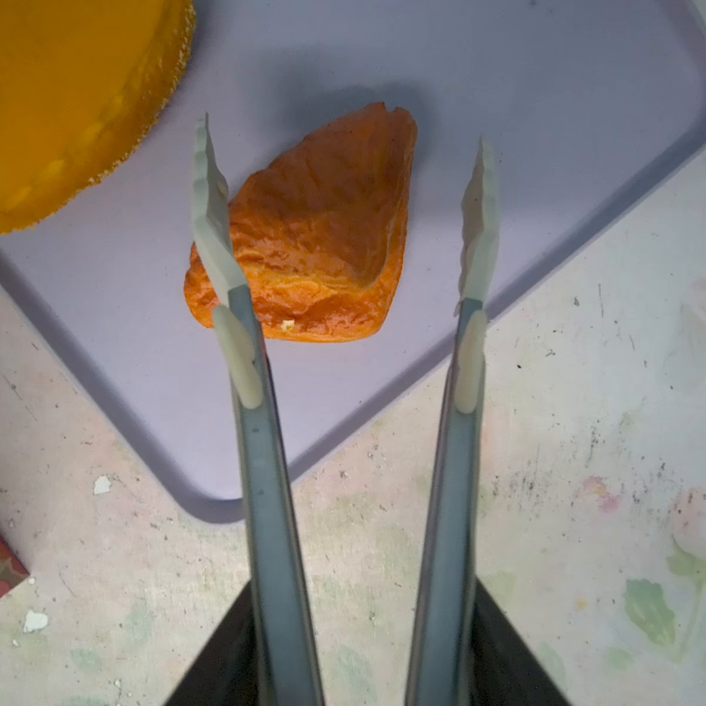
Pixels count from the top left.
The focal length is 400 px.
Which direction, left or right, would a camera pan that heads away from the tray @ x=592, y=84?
left
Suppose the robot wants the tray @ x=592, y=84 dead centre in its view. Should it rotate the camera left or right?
right
